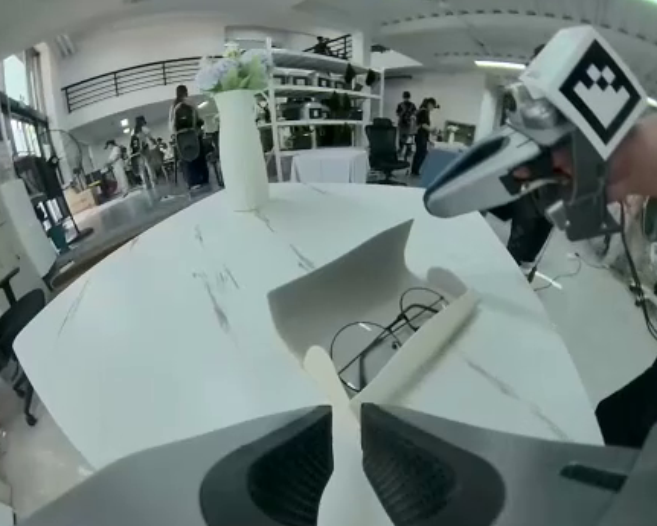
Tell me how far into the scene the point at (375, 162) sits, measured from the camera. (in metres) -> Its depth is about 3.481 m.
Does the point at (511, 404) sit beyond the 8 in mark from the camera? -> no
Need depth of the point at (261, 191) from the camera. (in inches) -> Its depth is about 19.3 in.
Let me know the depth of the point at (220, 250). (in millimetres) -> I'd estimate 334 mm.
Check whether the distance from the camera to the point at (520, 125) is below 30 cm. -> yes
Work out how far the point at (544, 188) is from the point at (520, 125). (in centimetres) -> 5.7 cm or so.
